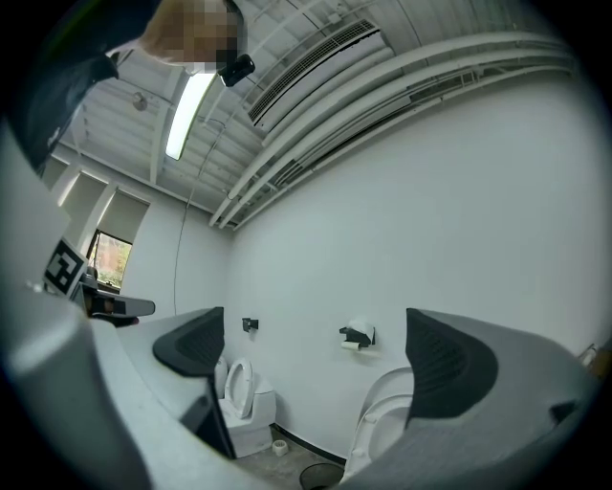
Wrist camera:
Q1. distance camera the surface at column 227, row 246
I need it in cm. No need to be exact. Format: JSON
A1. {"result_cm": 243}

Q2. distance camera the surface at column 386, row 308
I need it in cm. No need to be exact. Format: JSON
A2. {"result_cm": 64}

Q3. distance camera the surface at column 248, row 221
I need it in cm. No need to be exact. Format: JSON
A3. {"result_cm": 228}

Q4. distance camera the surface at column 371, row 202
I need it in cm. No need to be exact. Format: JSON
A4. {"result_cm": 90}

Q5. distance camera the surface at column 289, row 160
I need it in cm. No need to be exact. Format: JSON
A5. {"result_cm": 126}

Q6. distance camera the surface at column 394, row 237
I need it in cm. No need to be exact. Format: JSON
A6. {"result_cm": 73}

